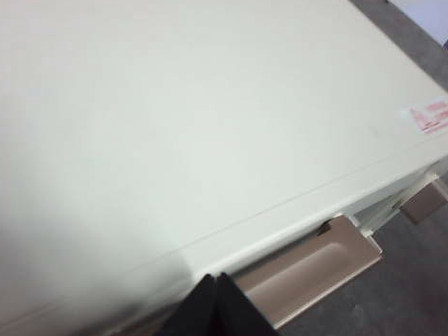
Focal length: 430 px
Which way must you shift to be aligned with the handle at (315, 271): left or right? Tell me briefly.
Right, as far as I can tell.
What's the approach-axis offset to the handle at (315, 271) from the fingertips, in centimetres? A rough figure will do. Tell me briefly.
Estimated 6 centimetres.
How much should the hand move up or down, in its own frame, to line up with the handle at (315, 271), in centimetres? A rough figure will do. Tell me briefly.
Move 3 centimetres down.
